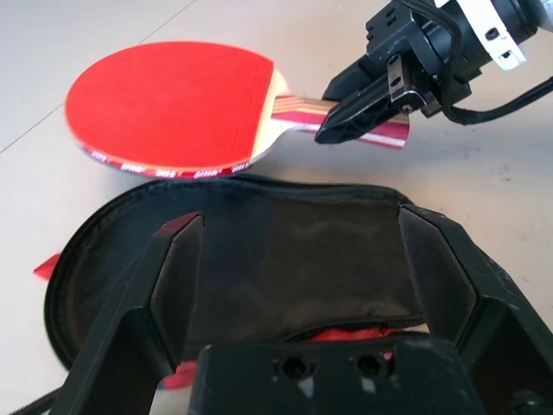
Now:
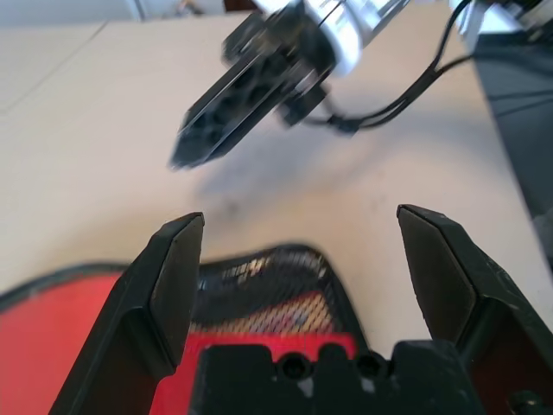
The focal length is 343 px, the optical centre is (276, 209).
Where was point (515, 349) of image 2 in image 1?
on the gripper
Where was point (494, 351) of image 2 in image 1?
on the gripper
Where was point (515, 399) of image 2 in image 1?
on the gripper
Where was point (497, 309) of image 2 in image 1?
on the gripper
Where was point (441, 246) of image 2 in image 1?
on the gripper
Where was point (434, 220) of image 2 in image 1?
on the gripper
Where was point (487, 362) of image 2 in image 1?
on the gripper
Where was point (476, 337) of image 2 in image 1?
on the gripper
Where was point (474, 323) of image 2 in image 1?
on the gripper
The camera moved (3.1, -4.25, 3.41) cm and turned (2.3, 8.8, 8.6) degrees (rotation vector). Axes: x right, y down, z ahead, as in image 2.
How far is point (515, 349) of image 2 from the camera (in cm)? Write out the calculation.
Match in image 1: it moves with the camera, so can't triangulate
Estimated depth ≈ 6.9 cm
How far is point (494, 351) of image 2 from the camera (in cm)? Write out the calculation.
Match in image 1: it moves with the camera, so can't triangulate
Estimated depth ≈ 7.5 cm
